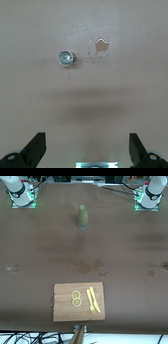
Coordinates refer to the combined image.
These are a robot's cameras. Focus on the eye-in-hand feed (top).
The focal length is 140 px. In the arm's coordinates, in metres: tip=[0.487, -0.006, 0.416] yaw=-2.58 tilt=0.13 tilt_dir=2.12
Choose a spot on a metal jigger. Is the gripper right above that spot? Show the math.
Metal jigger: at (66, 57)
Where the gripper would land: (94, 74)
Offset right in the image ≈ -0.089 m
Offset up in the image ≈ 0.073 m
Image right, in the arm's axes = (cos(yaw), sin(yaw)) = (cos(-2.58), sin(-2.58)) = (-0.846, -0.533)
Image up, in the arm's axes = (-sin(yaw), cos(yaw)) = (0.533, -0.846)
Move = offset right * image right + offset up * image up = -0.089 * (-0.846, -0.533) + 0.073 * (0.533, -0.846) = (0.114, -0.014) m
Target = tip + move = (0.487, -0.006) + (0.114, -0.014) = (0.601, -0.020) m
Length of the move = sqrt(0.114^2 + (-0.014)^2) = 0.115 m
Lined up (within 0.02 m)? 0.115 >= 0.02, so no
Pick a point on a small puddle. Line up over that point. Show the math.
Small puddle: at (102, 45)
Where the gripper would land: (94, 74)
Offset right in the image ≈ 0.034 m
Offset up in the image ≈ 0.114 m
Image right, in the arm's axes = (cos(yaw), sin(yaw)) = (cos(-2.58), sin(-2.58)) = (-0.846, -0.533)
Image up, in the arm's axes = (-sin(yaw), cos(yaw)) = (0.533, -0.846)
Move = offset right * image right + offset up * image up = 0.034 * (-0.846, -0.533) + 0.114 * (0.533, -0.846) = (0.032, -0.115) m
Target = tip + move = (0.487, -0.006) + (0.032, -0.115) = (0.519, -0.121) m
Length of the move = sqrt(0.032^2 + (-0.115)^2) = 0.119 m
Lined up already (within 0.02 m)? 0.119 >= 0.02, so no
